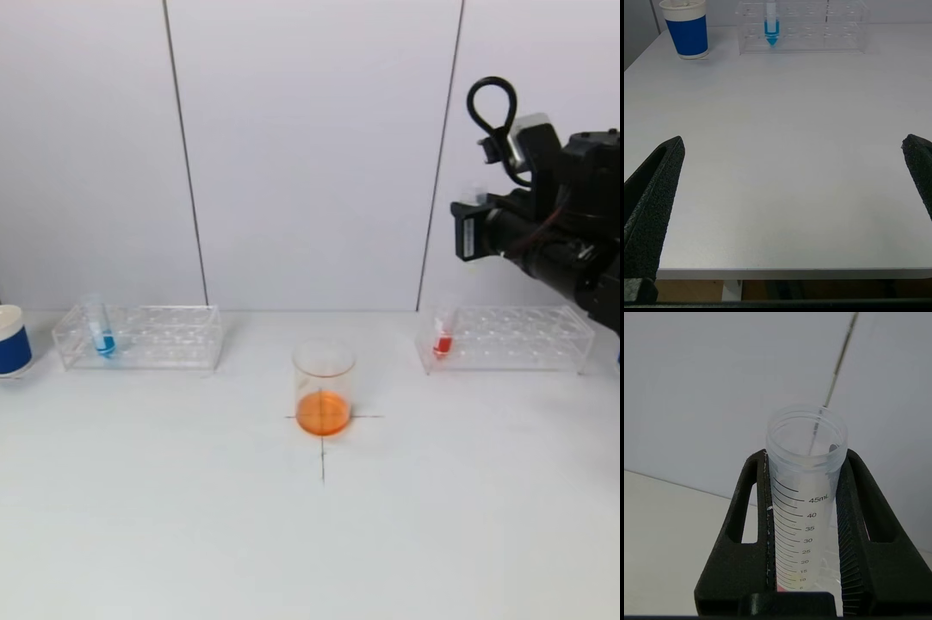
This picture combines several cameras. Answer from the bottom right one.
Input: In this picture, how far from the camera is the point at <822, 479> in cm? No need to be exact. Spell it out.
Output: Fifteen centimetres.
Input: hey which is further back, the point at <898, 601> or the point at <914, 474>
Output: The point at <914, 474>.
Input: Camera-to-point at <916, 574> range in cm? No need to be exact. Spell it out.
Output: Nine centimetres.
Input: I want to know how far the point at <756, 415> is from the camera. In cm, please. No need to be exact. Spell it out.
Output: Thirty-five centimetres.
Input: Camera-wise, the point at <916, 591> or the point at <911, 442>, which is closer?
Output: The point at <916, 591>.
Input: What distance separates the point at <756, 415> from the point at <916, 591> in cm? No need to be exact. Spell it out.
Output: Twenty-nine centimetres.
